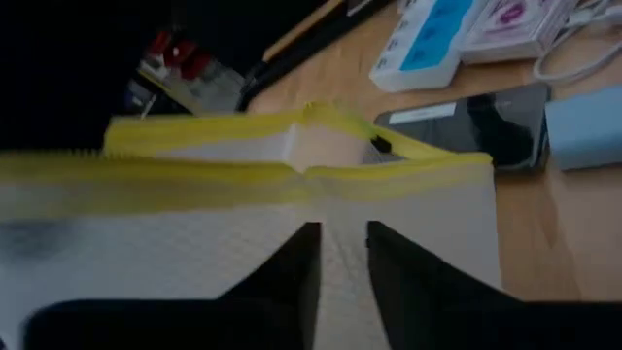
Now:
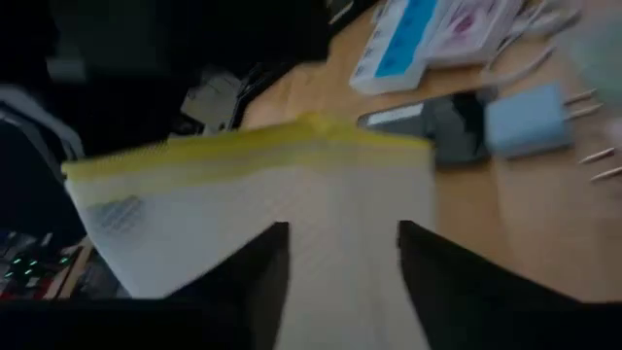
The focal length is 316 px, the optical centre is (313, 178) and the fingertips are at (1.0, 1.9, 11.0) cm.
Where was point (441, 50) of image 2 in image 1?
[481, 42]
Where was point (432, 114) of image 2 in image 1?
[466, 115]
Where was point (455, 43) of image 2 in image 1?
[499, 35]
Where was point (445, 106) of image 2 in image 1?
[484, 106]
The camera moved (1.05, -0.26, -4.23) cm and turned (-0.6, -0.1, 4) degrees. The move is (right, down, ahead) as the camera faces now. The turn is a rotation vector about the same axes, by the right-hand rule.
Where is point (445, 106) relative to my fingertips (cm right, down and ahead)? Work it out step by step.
Match in image 1: (484, 106)
Lens distortion: small
Without the rotation = (484, 106) rotated by (0.6, 0.1, -4) degrees = (480, 91)
Parallax in x = 480 - 445 = 35 px
Pixels from centre = 480 - 313 = 167 px
Depth = (focal length * move right - pixels from centre * move ahead) / parallax = (316 * 1.05 - 167 * (-4.23)) / 35 = (331.8 - (-706.41)) / 35 = 1038.21 / 35 = 29.7 cm
Right of the camera = (x - centre x) * depth / focal length = (445 - 313) * 29.7 / 316 = 12.4 cm
Down from the camera = (y - centre y) * depth / focal length = (106 - 178) * 29.7 / 316 = -6.8 cm
From the fingertips = (right, down, depth) - fingertips = (12.4, -6.8, 29.7) - (1.0, 1.9, 11.0) = (11.4, -8.7, 18.7) cm
Between the fingers? no
